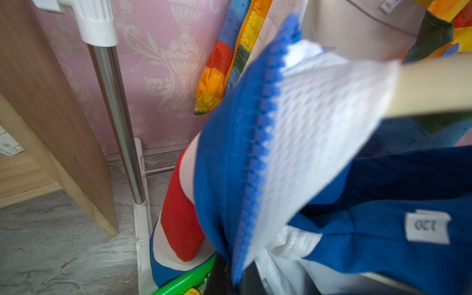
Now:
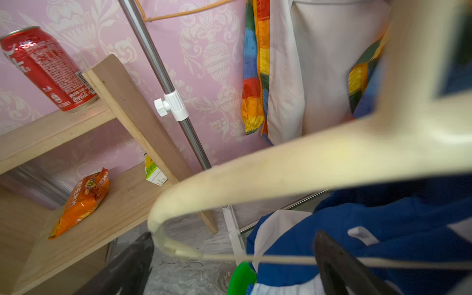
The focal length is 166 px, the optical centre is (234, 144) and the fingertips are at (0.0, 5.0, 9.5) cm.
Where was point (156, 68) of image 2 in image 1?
out of view
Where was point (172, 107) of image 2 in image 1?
[79, 4]
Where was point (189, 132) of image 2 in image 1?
[108, 75]
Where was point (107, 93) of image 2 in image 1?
out of view
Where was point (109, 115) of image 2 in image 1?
out of view
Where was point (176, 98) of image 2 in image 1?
out of view
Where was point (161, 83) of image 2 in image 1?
out of view
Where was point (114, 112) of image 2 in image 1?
out of view
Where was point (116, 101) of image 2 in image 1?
out of view
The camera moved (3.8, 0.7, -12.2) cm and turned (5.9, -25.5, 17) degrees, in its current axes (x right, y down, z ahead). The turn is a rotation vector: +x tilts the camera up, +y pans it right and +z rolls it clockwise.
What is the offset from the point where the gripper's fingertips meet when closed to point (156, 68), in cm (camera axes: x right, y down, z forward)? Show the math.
Same point in image 1: out of view, so can't triangulate
Estimated depth ≈ 26.1 cm
Right of the camera ≈ -12.2 cm
Down from the camera ≈ -11.3 cm
From the fingertips = (right, down, depth) - fingertips = (-12.2, -11.3, 26.1) - (0.0, 5.0, 9.5) = (-12.2, -16.3, 16.6) cm
Is that point where the fingertips would close? no
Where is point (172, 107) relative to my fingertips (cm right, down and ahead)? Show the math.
Same point in image 1: (79, 4)
Lens distortion: small
With the camera's turn undone = (79, 4) rotated by (-5.9, 25.5, -17) degrees = (166, 87)
Disparity in y = 87 - 107 = -20 px
Pixels from centre = 87 - 144 = -57 px
Depth = (focal length · move down - pixels from centre · move ahead) / disparity = (166 · 0.7 - (-57) · (-12.2)) / (-20) = (116.2 - 695.4) / (-20) = -579.2 / (-20) = 29.0 cm
Right of the camera ≈ -10.8 cm
Down from the camera ≈ -6.2 cm
From the fingertips = (right, down, depth) - fingertips = (-10.8, -6.2, 29.0) - (0.0, 5.0, 9.5) = (-10.8, -11.2, 19.5) cm
Is that point where the fingertips would close? no
